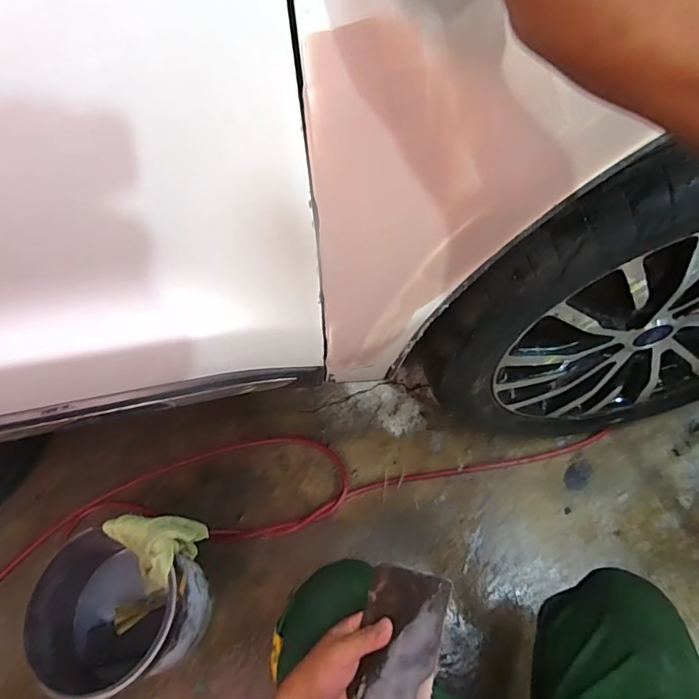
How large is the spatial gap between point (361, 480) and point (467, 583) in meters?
0.273

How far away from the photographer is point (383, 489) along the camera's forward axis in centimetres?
98.7

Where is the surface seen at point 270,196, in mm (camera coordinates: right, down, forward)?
(-63, -121, 373)

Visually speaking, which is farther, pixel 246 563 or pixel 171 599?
pixel 246 563

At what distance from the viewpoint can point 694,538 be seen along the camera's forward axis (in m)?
0.922

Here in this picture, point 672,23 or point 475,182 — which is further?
point 475,182

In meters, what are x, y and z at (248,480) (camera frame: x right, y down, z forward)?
(-0.219, 0.284, 1.030)

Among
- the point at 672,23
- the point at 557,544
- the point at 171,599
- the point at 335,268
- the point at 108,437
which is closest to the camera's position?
the point at 672,23

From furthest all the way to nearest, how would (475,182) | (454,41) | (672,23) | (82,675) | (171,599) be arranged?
1. (82,675)
2. (171,599)
3. (475,182)
4. (454,41)
5. (672,23)

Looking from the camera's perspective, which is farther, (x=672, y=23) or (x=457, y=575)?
(x=457, y=575)

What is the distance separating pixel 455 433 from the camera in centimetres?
104.5

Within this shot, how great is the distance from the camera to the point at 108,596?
825mm

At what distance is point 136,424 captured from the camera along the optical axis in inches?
43.27

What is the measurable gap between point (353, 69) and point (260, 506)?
887 millimetres

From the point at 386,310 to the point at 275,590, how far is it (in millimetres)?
695

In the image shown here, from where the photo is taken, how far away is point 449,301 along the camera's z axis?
478 mm

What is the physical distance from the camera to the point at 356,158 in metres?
0.353

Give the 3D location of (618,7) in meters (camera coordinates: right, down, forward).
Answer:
(0.099, -0.125, 0.178)

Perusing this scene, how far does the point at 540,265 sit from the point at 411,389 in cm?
58.9

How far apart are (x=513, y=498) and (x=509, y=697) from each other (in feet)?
1.095

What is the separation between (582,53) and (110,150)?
11.73 inches

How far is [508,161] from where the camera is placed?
1.150 ft

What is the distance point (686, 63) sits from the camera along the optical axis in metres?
0.176
